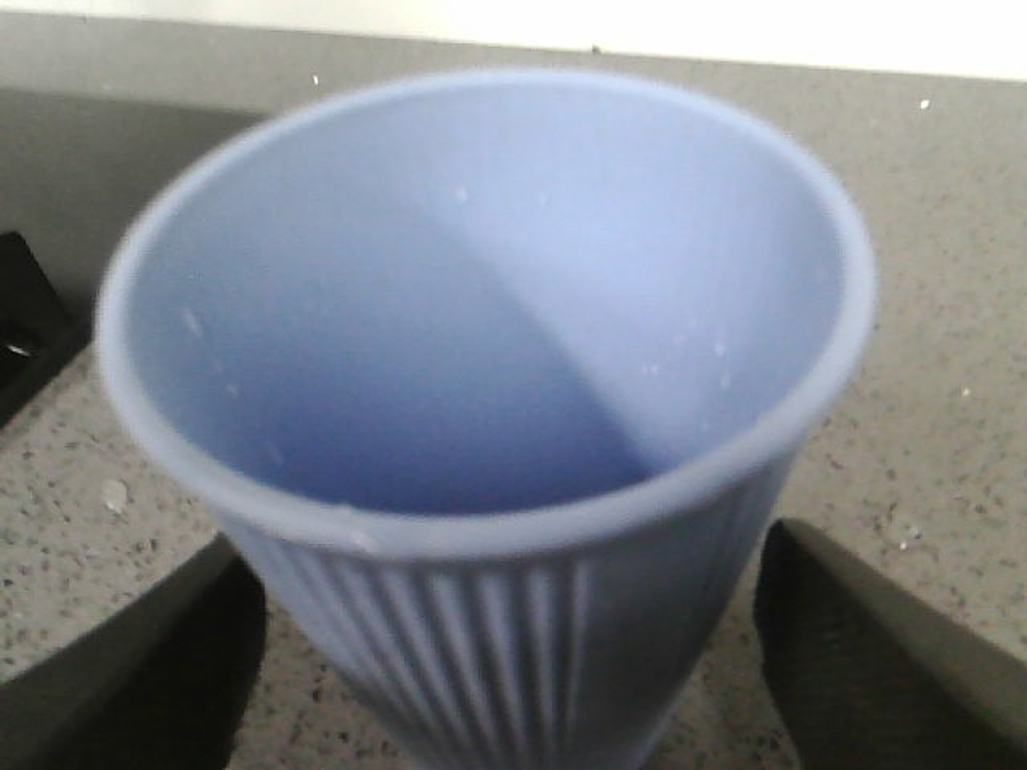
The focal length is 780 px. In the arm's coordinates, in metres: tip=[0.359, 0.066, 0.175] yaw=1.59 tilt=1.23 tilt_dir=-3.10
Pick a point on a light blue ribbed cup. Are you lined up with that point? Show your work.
Light blue ribbed cup: at (487, 345)
Where the gripper would land if it went straight down: (545, 748)
Error right in the image ≈ -0.004 m
Error up in the image ≈ 0.039 m
Image right, in the arm's axes = (cos(yaw), sin(yaw)) = (cos(1.59), sin(1.59)) = (-0.019, 1.000)
Image up, in the arm's axes = (-sin(yaw), cos(yaw)) = (-1.000, -0.019)
Move = error right * image right + error up * image up = -0.004 * (-0.019, 1.000) + 0.039 * (-1.000, -0.019) = (-0.039, -0.005) m
New position = tip + move = (0.359, 0.066) + (-0.039, -0.005) = (0.320, 0.061) m
Length of the move = sqrt((-0.039)^2 + (-0.005)^2) = 0.039 m
Lined up (within 0.02 m)? 0.039 >= 0.02, so no
